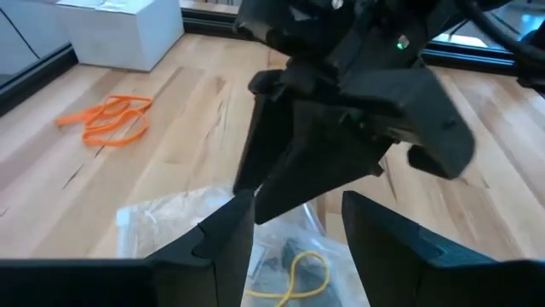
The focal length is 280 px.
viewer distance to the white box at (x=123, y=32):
35 centimetres
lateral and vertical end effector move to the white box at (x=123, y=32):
21 centimetres to the left, then 8 centimetres up
